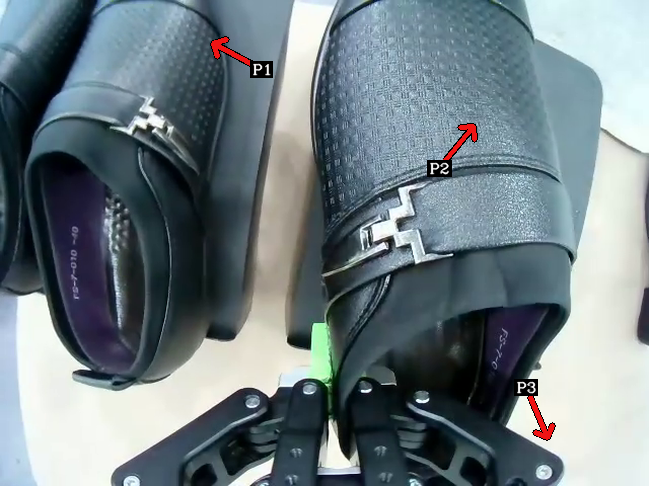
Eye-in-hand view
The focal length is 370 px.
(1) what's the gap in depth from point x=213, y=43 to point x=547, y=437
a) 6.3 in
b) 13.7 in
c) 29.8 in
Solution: a
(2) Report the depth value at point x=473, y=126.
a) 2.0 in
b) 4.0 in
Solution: b
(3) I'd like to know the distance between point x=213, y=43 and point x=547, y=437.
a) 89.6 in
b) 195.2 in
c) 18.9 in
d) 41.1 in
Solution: c
